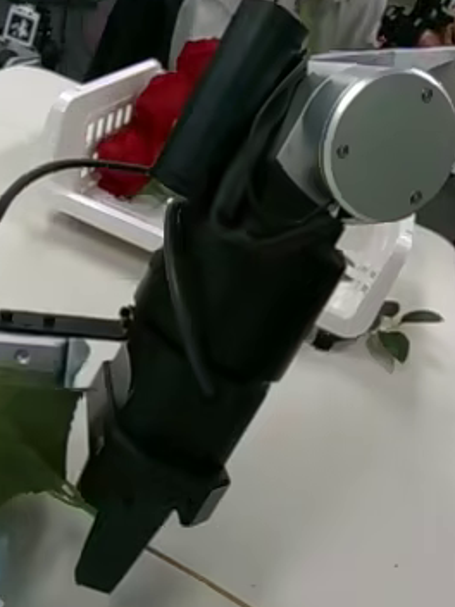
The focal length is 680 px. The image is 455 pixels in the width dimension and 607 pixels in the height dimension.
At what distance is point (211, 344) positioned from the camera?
0.295m

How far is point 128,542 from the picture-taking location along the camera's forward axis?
0.324 m

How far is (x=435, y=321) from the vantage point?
70.4 cm

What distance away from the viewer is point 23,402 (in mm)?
298

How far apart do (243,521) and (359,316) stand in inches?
9.78

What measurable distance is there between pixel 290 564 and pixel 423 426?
0.222 metres

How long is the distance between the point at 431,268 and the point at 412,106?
2.171 feet

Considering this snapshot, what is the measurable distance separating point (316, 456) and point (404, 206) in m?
0.292

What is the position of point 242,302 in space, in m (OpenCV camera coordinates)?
(0.006, -0.001, 0.290)

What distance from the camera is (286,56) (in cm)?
27.7

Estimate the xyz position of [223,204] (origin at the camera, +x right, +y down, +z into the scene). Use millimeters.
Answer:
(-2, -42, 282)

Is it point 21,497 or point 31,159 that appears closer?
point 21,497

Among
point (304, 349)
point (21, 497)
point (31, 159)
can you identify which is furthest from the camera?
point (31, 159)

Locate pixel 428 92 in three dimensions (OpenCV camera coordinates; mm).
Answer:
(81, -85, 270)

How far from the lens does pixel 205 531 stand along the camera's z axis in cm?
43.8

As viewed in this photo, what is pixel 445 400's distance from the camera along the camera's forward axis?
650mm

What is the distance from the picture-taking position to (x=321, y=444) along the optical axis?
0.543 m

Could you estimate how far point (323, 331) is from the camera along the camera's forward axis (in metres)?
0.670

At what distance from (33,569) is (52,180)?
0.400 meters

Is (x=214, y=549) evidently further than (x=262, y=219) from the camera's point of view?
Yes

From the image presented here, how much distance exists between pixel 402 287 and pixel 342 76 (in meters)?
0.584

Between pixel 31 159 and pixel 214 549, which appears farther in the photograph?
pixel 31 159

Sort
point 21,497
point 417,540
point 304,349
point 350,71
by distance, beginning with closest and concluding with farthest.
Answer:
1. point 350,71
2. point 21,497
3. point 417,540
4. point 304,349
